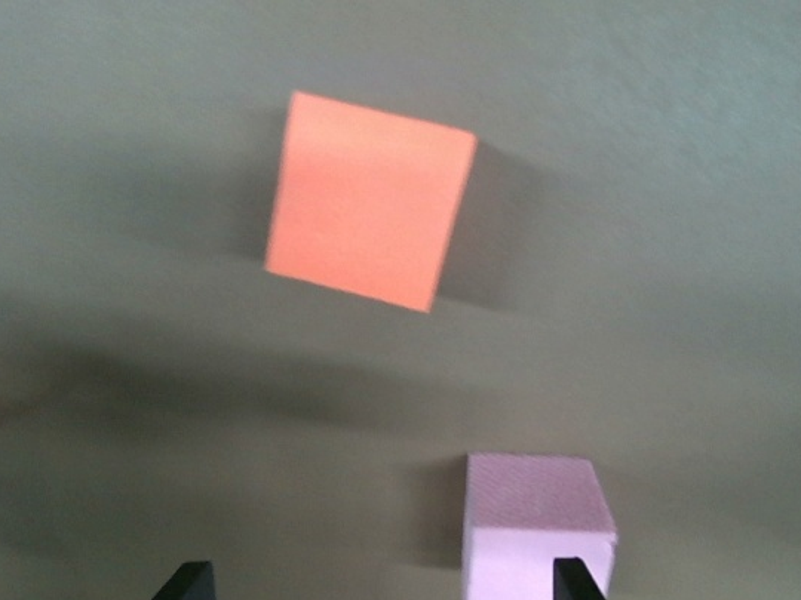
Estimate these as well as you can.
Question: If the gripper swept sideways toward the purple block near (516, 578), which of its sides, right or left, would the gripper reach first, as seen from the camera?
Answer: Left.

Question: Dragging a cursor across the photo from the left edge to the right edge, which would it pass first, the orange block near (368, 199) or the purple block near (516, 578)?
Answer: The orange block.

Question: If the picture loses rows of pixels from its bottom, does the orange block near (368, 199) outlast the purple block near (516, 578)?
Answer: Yes.

